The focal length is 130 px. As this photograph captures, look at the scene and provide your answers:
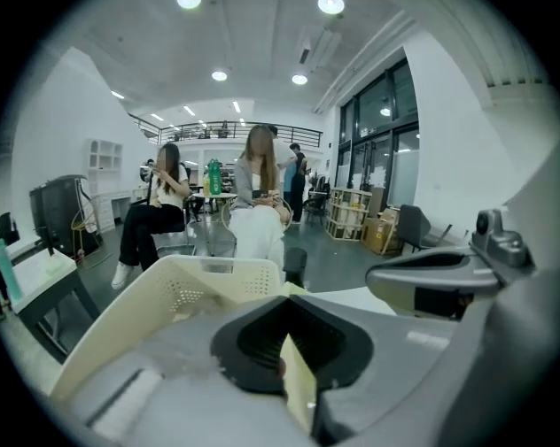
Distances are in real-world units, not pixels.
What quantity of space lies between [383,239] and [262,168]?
1918 millimetres

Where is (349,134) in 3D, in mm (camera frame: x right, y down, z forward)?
(2270, -2959, 3660)

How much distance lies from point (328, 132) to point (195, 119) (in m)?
5.498

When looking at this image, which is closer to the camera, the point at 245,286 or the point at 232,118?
the point at 245,286

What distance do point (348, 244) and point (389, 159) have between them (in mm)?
2263

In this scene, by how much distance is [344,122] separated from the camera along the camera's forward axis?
12.730 feet

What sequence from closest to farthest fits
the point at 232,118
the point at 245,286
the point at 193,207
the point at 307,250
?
the point at 245,286
the point at 307,250
the point at 193,207
the point at 232,118

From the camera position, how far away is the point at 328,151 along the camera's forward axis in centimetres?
450.5

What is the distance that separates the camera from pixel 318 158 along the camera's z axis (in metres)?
5.194

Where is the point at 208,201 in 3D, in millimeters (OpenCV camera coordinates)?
(-1895, -596, 3311)

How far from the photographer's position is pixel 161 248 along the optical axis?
1354mm

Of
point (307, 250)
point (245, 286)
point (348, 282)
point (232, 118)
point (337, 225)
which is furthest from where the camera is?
point (232, 118)

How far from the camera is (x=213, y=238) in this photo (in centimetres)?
182.2

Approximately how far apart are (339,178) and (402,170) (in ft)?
7.668

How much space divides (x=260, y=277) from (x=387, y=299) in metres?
0.229

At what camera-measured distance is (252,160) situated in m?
0.926

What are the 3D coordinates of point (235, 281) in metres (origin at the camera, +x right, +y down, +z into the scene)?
(-0.095, 0.122, 0.263)

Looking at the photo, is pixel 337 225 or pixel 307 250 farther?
pixel 337 225

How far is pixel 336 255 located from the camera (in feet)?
5.486

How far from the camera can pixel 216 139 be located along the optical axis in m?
4.673

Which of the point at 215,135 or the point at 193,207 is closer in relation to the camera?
the point at 193,207

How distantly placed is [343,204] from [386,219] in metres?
0.819

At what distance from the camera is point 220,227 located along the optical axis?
2.325 metres
